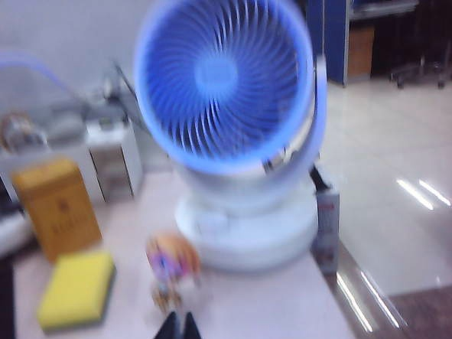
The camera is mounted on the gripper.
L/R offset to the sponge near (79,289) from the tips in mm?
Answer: 155 millimetres to the left
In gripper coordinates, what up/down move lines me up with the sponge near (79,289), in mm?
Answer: 245 millimetres down
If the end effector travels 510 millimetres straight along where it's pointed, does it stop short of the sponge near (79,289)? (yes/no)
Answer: no
